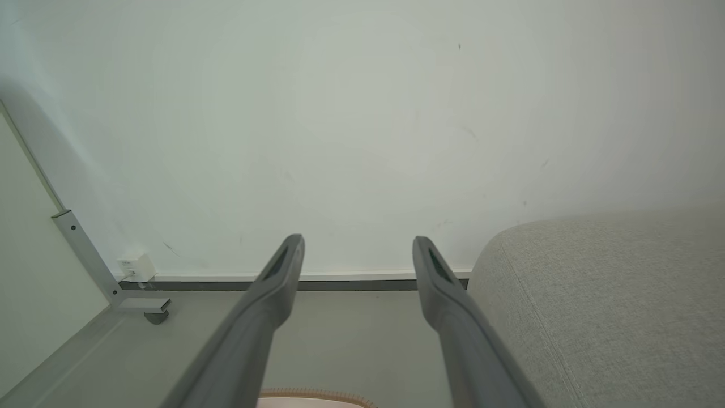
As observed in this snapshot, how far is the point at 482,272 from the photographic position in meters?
0.42

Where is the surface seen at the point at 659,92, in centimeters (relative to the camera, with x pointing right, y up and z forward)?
(57.1, 24.9, 48.7)

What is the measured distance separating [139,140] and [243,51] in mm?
394

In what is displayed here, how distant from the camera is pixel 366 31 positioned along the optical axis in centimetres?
52.5

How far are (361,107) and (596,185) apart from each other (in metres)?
0.55

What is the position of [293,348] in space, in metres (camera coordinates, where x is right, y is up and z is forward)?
(-0.168, -0.318, 0.707)

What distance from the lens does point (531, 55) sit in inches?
19.65

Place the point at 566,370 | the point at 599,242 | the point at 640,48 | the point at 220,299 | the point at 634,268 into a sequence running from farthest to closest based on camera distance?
the point at 220,299 → the point at 640,48 → the point at 599,242 → the point at 634,268 → the point at 566,370

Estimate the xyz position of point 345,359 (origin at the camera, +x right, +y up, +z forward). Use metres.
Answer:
(-0.032, -0.320, 0.653)

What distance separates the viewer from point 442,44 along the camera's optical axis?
51.6 cm

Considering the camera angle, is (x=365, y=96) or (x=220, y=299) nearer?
(x=365, y=96)

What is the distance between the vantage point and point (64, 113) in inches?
28.11

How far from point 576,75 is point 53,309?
130.3 cm

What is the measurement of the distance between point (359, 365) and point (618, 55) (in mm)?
805

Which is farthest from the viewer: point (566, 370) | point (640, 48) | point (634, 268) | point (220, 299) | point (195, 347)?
point (220, 299)

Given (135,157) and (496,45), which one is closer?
(496,45)

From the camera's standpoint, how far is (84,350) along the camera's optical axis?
755 millimetres

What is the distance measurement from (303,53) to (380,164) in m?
0.28

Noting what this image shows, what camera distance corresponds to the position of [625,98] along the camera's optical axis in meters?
0.50

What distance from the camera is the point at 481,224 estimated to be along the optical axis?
0.69 m

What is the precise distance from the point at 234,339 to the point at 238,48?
0.68 meters

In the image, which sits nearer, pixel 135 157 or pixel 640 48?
pixel 640 48

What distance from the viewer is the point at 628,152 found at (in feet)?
1.80
